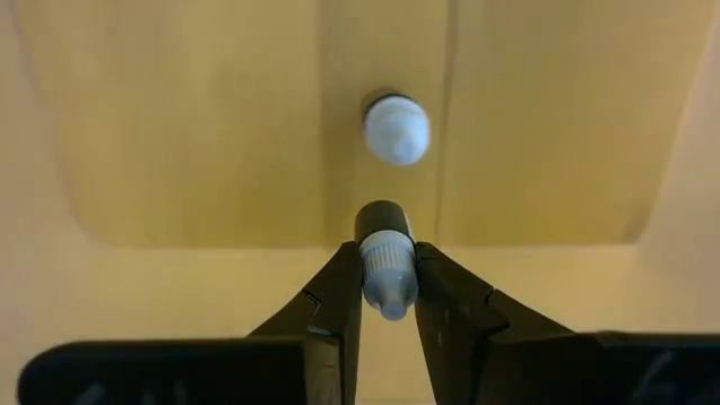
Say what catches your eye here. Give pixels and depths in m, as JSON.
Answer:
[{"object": "white-capped food coloring bottle", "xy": [388, 265], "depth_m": 0.092}]

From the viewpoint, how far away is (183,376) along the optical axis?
0.033m

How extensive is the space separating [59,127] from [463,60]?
0.484 ft

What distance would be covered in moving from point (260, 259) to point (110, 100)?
80mm

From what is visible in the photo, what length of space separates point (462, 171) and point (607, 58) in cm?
6.2

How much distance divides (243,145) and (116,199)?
0.185 feet

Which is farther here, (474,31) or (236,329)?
(236,329)

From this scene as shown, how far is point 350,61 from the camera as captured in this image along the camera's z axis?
0.126 meters

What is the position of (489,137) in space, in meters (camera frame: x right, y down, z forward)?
(0.048, -0.024, 0.135)

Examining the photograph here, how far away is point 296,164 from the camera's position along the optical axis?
13.8cm

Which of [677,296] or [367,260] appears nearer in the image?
[367,260]

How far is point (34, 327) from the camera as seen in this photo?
0.164 m

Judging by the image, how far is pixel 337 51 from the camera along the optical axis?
12.5 centimetres

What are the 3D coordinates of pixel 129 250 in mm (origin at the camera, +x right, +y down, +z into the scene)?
(-95, 20, 150)

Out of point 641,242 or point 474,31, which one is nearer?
point 474,31

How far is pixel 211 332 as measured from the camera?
16.6cm

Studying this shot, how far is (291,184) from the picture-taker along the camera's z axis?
0.141 meters

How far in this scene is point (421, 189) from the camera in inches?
5.61
